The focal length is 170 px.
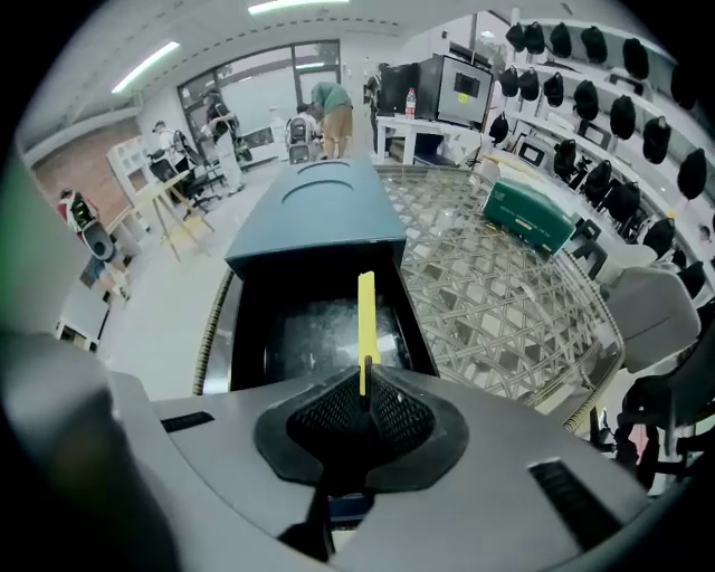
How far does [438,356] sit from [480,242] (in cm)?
20.7

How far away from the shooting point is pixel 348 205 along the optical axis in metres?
0.152

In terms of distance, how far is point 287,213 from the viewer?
0.148 m

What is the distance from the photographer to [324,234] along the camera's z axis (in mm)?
125

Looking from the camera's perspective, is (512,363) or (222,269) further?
(222,269)

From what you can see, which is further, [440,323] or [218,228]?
[218,228]

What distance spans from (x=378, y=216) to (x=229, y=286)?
20.1cm

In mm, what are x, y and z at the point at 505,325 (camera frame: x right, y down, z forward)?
(161, 48, 158)

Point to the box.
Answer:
[323, 212]

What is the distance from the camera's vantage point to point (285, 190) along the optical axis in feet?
0.601

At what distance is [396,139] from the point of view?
8.029ft

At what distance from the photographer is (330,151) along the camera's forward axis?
87.41 inches

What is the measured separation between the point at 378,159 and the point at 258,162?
131.85 inches

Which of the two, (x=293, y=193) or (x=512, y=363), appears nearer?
(x=512, y=363)

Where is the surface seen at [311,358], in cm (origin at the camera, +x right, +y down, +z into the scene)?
(-4.9, 6.6, 14.0)

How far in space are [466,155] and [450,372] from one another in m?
1.478

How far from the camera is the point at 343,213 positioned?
143mm

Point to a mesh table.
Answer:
[504,291]

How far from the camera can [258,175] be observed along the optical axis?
94.59 inches

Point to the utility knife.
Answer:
(366, 318)
